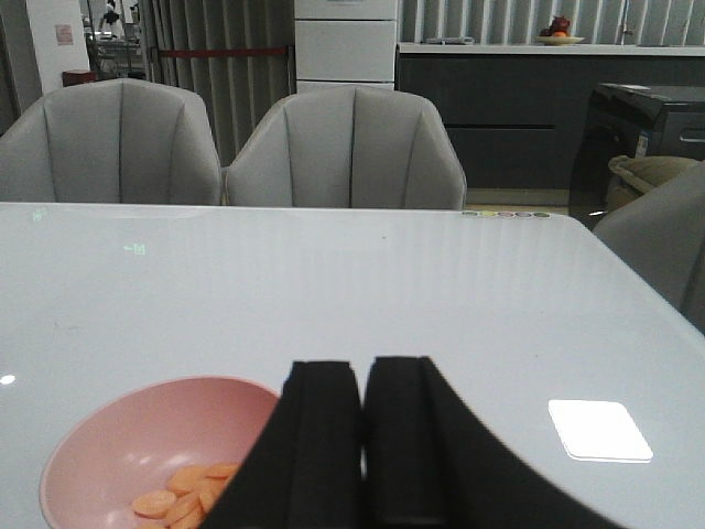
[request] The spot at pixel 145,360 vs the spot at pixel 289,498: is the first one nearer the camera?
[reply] no
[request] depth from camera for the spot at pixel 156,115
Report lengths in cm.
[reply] The depth is 115.1 cm.
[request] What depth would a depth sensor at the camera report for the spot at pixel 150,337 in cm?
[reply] 51.7 cm from the camera.
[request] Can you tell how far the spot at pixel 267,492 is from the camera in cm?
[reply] Maybe 7.3 cm.
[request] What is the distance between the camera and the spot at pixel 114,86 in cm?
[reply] Maybe 117.8 cm.
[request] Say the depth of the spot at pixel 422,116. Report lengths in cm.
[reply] Depth: 111.5 cm.
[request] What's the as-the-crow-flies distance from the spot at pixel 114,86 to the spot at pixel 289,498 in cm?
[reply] Roughly 127.3 cm in a straight line.
